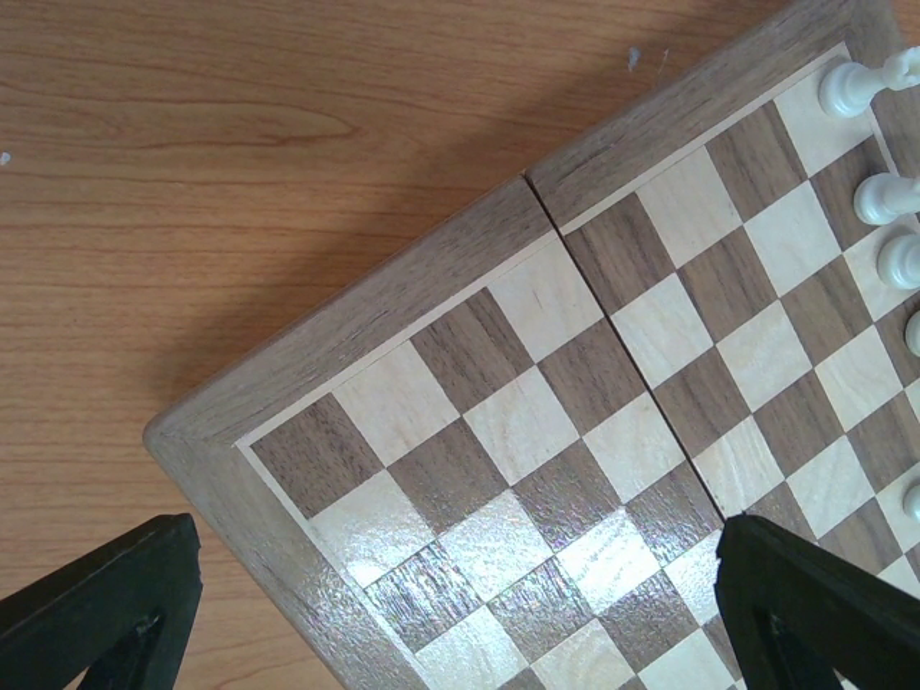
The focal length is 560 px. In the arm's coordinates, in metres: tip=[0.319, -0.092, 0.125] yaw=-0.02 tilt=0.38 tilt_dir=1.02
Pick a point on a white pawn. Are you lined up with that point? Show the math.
White pawn: pixel (886, 197)
Going straight down, the gripper lands at: (405, 426)
Offset right in the image ~ 0.165 m
Offset up in the image ~ 0.074 m
Image right, in the arm's axes = (cos(yaw), sin(yaw)) = (cos(-0.02), sin(-0.02)) = (1.000, -0.020)
Image up, in the arm's axes = (-sin(yaw), cos(yaw)) = (0.020, 1.000)
Move = offset right * image right + offset up * image up = 0.165 * (1.000, -0.020) + 0.074 * (0.020, 1.000) = (0.166, 0.071) m
Target = tip + move = (0.319, -0.092) + (0.166, 0.071) = (0.485, -0.021) m
Length of the move = sqrt(0.166**2 + 0.071**2) = 0.181 m
Lined up (within 0.02 m)? 0.181 >= 0.02, so no
